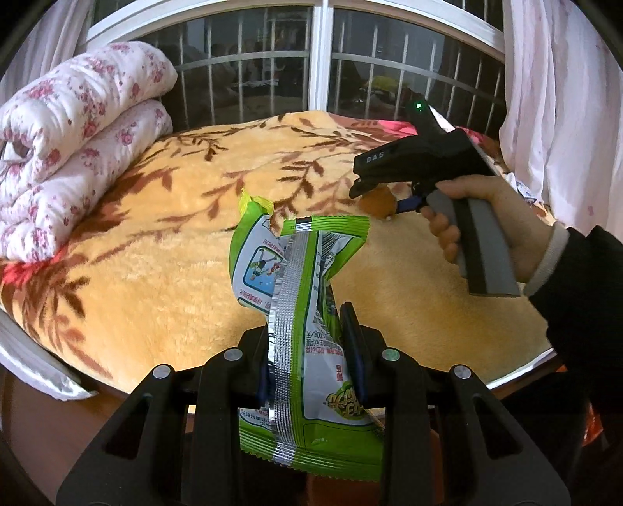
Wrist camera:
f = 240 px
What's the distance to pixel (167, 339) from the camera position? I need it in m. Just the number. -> 0.148
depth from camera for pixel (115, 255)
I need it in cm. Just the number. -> 19.6
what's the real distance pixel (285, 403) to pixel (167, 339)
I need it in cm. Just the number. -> 12.5
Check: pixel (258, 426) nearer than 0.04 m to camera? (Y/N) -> N
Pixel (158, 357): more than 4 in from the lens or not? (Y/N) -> Y
